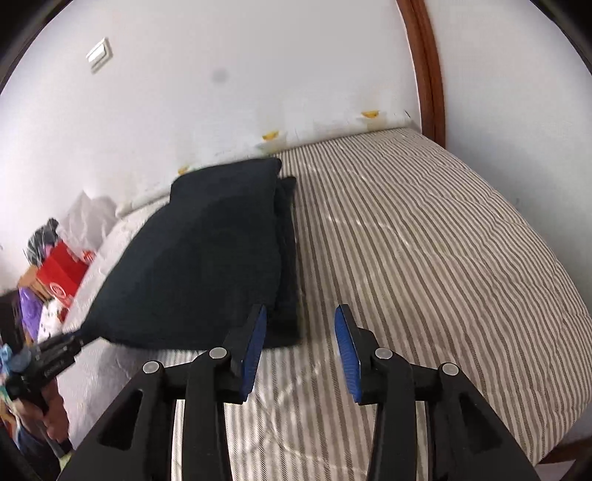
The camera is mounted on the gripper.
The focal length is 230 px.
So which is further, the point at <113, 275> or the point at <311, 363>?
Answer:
The point at <113, 275> is the more distant one.
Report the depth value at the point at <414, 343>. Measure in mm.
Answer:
Looks like 160 mm.
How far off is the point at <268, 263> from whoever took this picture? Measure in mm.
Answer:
Maybe 192 mm.
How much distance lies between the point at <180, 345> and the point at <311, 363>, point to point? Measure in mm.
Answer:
Around 120 mm, point to point.
